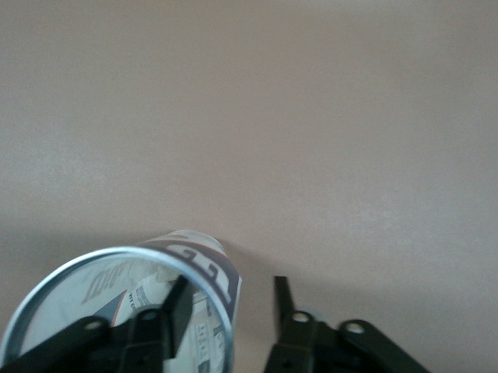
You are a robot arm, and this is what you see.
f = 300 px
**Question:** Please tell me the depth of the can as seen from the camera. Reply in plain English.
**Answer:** About 19 cm from the camera.

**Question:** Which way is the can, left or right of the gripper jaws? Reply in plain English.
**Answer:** Left, as far as I can tell.

